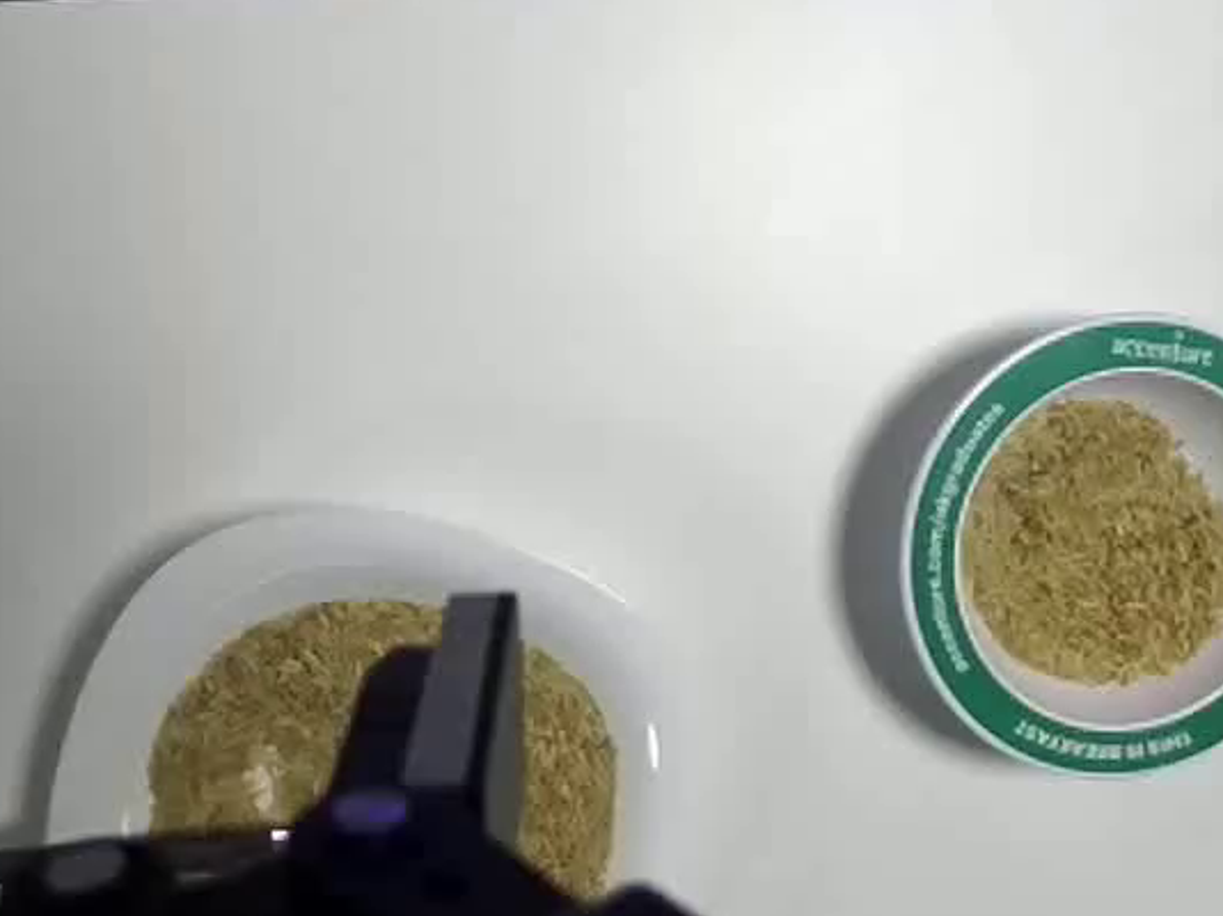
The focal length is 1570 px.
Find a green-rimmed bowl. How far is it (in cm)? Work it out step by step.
Pixel: (1155, 362)
Edges: (1122, 317), (1122, 772)
Apparent size = 772 - 317 = 455 px
True size: about 16.3 cm
Distance = focal length * true size / apparent size = 1570 * 16.3 / 455 = 56.2 cm
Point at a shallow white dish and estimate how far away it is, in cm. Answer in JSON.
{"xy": [301, 557], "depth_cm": 52.1}
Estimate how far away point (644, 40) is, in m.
0.547
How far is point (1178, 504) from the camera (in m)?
0.584
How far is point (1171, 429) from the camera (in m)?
0.578
